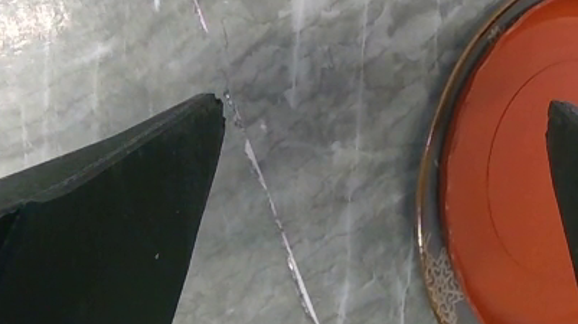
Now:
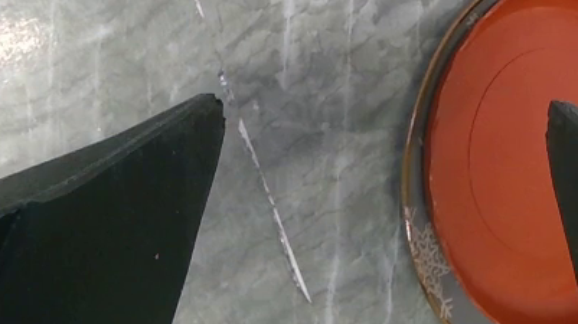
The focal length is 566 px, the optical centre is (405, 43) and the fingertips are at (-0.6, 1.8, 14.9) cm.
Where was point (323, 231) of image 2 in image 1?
[333, 254]
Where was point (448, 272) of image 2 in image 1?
[463, 300]
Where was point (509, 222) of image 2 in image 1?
[528, 244]
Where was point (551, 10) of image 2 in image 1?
out of view
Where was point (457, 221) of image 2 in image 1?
[474, 244]
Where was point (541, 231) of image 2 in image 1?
[561, 253]
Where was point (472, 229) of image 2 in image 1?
[489, 253]
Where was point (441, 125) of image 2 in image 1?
[459, 142]
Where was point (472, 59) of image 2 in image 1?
[493, 73]
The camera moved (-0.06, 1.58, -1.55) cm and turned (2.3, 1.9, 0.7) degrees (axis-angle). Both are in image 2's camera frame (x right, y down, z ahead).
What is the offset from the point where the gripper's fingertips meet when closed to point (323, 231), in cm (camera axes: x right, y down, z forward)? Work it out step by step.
Match in image 1: (333, 254)
Lens distortion: small
Corrected for the turn = (333, 254) rotated by (-2.3, -1.9, -0.7) degrees = (315, 282)
Shift in y = 282 - 231 = 51 px
Pixels from centre = 282 - 43 = 239 px
Depth = (focal length * move down - pixels from centre * move ahead) / shift = (566 * 1.58 - 239 * (-1.55)) / 51 = (894.28 - (-370.45)) / 51 = 1264.73 / 51 = 24.8 cm
Right of the camera = (x - centre x) * depth / focal length = (323 - 405) * 24.8 / 566 = -3.6 cm
Down from the camera = (y - centre y) * depth / focal length = (231 - 43) * 24.8 / 566 = 8.2 cm
From the fingertips = (right, down, depth) - fingertips = (-3.6, 8.2, 24.8) - (-0.6, 1.8, 14.9) = (-3.0, 6.4, 9.9) cm
Would the fingertips close on that exact spot? no
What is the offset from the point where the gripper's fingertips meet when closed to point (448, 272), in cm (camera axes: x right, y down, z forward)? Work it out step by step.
Match in image 1: (463, 300)
Lens distortion: small
Corrected for the turn = (463, 300) rotated by (-2.3, -1.9, -0.7) degrees = (448, 326)
Shift in y = 326 - 272 = 54 px
Pixels from centre = 326 - 43 = 283 px
Depth = (focal length * move down - pixels from centre * move ahead) / shift = (566 * 1.58 - 283 * (-1.55)) / 54 = (894.28 - (-438.65)) / 54 = 1332.93 / 54 = 24.7 cm
Right of the camera = (x - centre x) * depth / focal length = (448 - 405) * 24.7 / 566 = 1.9 cm
Down from the camera = (y - centre y) * depth / focal length = (272 - 43) * 24.7 / 566 = 10.0 cm
From the fingertips = (right, down, depth) - fingertips = (1.9, 10.0, 24.7) - (-0.6, 1.8, 14.9) = (2.5, 8.2, 9.8) cm
Would the fingertips close on that exact spot? no
